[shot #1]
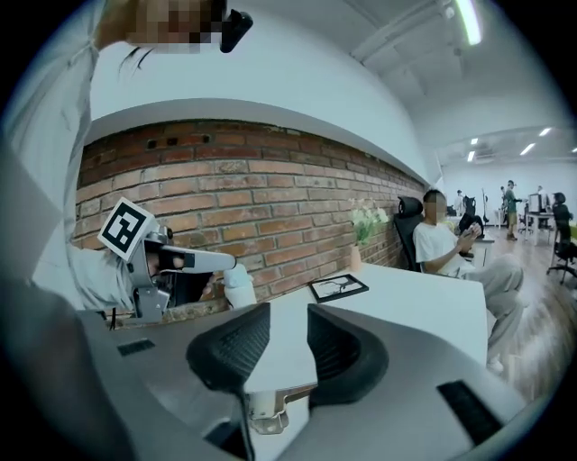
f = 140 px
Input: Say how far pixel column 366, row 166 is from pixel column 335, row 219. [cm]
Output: 49.8 centimeters
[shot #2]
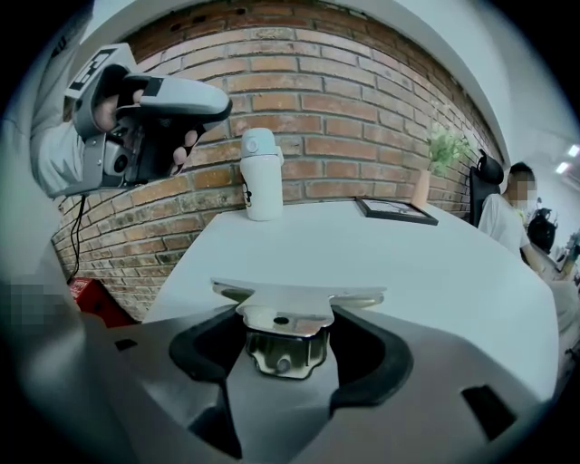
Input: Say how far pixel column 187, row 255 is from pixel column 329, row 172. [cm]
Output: 38.3 centimeters
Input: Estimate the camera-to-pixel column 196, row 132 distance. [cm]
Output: 10.1 centimeters
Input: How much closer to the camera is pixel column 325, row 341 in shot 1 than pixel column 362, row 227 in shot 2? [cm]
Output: 16.5 centimeters
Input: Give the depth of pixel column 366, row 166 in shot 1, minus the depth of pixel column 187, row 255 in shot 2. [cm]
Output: 59.1 centimeters
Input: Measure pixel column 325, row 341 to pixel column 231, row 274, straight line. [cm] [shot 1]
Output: 31.6 centimeters
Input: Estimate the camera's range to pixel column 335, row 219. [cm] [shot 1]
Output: 63.5 centimeters
